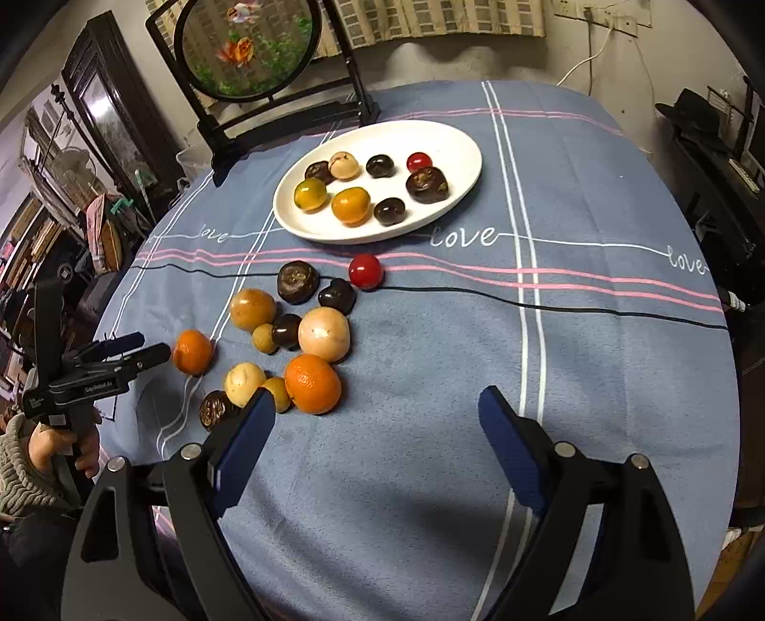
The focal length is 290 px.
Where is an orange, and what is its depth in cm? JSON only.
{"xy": [311, 382], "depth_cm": 18.9}
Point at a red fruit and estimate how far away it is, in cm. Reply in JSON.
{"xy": [365, 270], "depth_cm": 24.9}
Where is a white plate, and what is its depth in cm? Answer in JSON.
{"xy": [453, 152], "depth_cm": 32.6}
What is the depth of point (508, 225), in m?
0.250
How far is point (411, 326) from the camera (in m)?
0.232
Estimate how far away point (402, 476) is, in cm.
17.1
